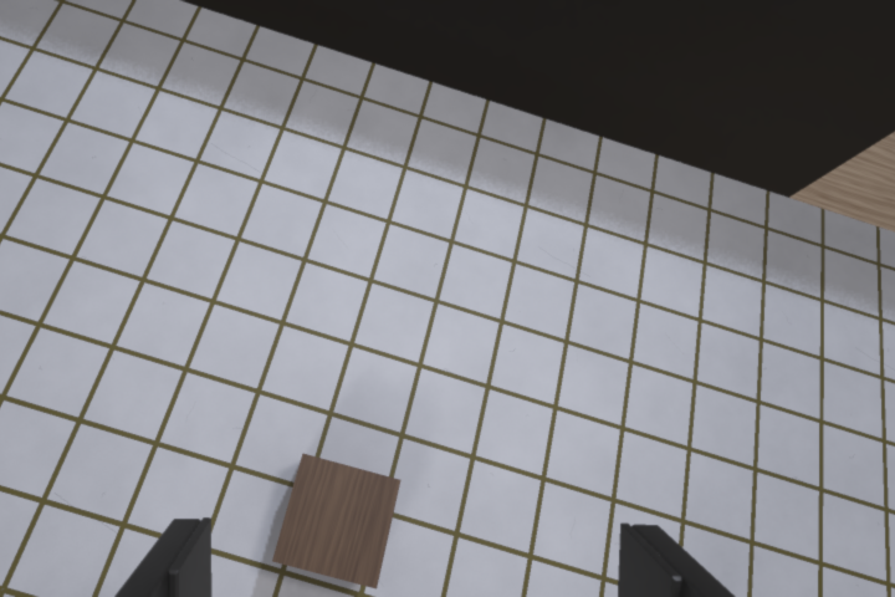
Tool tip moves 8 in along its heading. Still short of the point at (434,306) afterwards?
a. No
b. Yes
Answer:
b. Yes
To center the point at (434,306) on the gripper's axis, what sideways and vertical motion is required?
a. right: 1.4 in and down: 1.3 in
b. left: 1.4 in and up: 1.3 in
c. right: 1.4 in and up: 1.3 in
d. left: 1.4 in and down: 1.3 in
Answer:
c. right: 1.4 in and up: 1.3 in
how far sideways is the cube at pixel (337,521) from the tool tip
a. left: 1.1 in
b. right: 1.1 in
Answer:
a. left: 1.1 in
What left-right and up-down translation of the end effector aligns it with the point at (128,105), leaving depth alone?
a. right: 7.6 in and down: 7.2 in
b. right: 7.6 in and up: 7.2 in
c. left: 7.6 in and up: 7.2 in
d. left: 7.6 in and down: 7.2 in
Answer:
c. left: 7.6 in and up: 7.2 in
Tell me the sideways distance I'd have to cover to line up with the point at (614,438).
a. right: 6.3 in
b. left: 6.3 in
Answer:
a. right: 6.3 in
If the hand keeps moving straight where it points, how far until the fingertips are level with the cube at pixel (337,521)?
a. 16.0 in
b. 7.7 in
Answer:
b. 7.7 in
